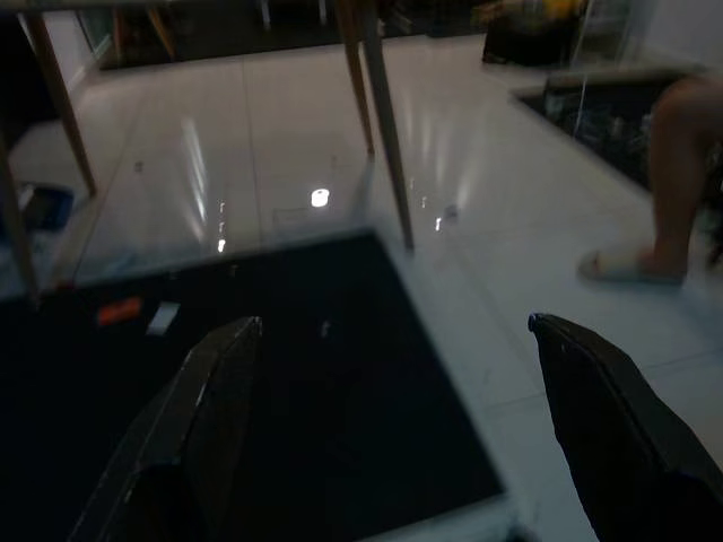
If I'm looking through this camera, how far away is point (487,279)? Answer: 1.121 m
distance from camera to point (446,269)? Answer: 1.154 m
Find the depth of point (664,191). Answer: 0.976 m
Point (558,374) vs point (98,320), which is nearer the lens? Answer: point (558,374)
Give me the depth of point (471,318). Answer: 1.029 m
Please report the distance between the lens and point (403,316). Answer: 1.038 m
Between point (664,191) and point (487,279), what's the distance? Answer: 0.417 m
